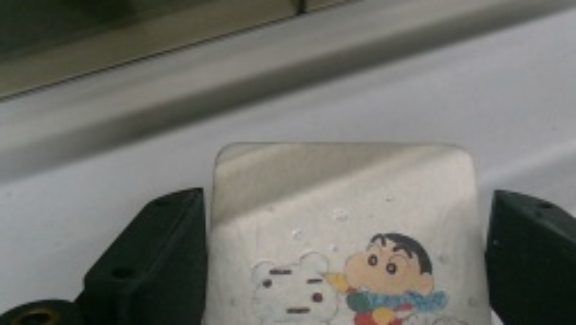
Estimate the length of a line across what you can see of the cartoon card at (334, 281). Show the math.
Actual size ≈ 5.4 cm
Edges: (209, 281), (485, 281)
Size in the image = 485 - 209 = 276 px
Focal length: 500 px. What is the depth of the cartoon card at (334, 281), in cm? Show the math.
Distance = focal length · actual size / size in the image = 500 · 5.4 / 276 = 9.8 cm
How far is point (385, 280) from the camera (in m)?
0.096
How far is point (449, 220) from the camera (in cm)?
10.1
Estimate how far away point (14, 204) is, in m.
0.147
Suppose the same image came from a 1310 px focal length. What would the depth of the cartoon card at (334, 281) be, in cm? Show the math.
Distance = focal length · actual size / size in the image = 1310 · 5.4 / 276 = 25.6 cm
